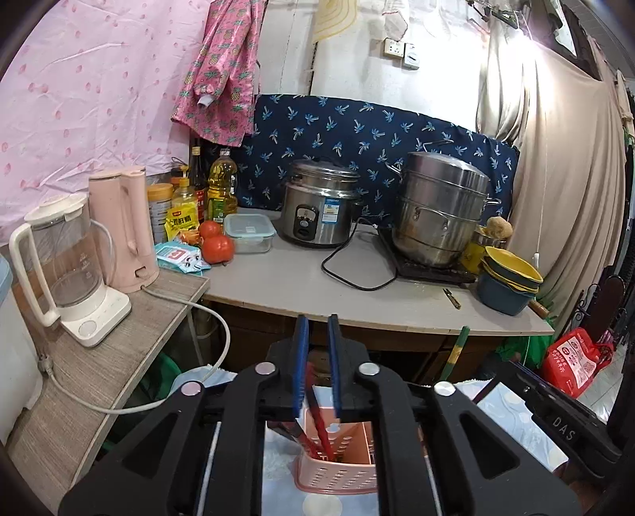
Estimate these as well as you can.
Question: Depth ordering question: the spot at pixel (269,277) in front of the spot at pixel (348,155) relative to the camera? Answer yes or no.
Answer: yes

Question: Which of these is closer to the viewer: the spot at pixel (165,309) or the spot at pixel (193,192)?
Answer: the spot at pixel (165,309)

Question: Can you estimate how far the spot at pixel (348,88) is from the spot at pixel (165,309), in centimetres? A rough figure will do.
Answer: ~106 cm

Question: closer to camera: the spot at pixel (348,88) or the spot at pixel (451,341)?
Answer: the spot at pixel (451,341)

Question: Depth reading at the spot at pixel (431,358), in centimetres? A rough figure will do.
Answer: ~74 cm

